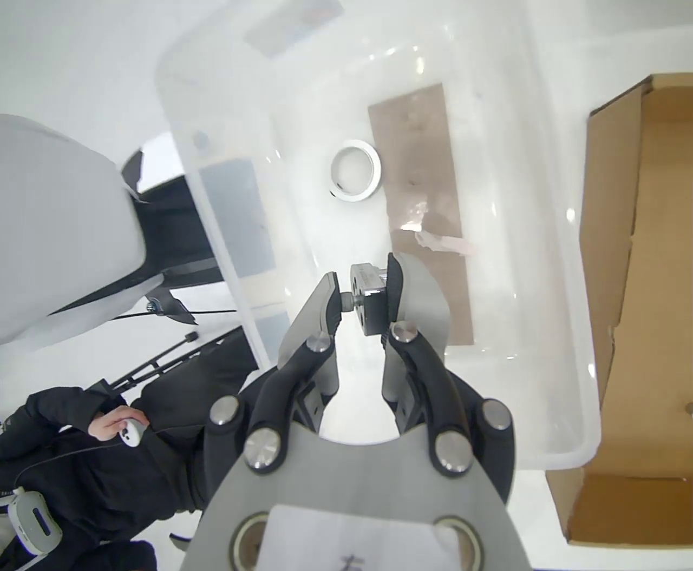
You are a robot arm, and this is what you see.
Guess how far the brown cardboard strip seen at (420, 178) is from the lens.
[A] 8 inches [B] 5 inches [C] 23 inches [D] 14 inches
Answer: [A] 8 inches
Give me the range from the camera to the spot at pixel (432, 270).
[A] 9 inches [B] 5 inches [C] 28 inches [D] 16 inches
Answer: [A] 9 inches
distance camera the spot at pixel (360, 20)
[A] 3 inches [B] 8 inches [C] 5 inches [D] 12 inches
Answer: [B] 8 inches
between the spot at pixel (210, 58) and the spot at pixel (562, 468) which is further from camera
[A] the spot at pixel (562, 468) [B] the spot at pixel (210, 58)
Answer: [B] the spot at pixel (210, 58)
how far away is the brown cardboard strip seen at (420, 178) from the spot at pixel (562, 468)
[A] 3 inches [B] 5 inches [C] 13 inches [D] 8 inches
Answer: [D] 8 inches
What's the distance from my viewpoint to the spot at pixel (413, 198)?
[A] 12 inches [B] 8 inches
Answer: [B] 8 inches
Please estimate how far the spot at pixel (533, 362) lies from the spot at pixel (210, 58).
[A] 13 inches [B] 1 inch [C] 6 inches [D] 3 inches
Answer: [A] 13 inches
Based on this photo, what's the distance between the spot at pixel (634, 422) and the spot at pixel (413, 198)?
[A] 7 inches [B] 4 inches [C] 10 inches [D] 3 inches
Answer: [C] 10 inches
